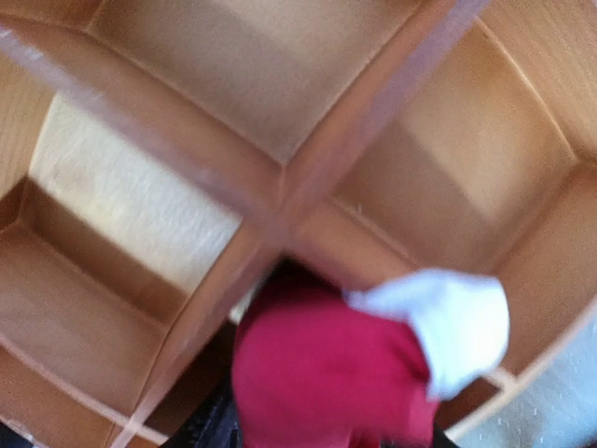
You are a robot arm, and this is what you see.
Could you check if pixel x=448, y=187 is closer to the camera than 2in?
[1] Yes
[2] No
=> [2] No
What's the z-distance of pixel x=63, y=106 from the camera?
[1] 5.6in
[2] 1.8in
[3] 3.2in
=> [3] 3.2in
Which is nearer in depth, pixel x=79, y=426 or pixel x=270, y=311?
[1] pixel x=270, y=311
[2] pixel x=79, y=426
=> [1] pixel x=270, y=311
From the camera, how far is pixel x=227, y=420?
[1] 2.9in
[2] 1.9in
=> [1] 2.9in
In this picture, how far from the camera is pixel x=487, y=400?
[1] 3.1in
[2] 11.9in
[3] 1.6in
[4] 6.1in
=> [1] 3.1in
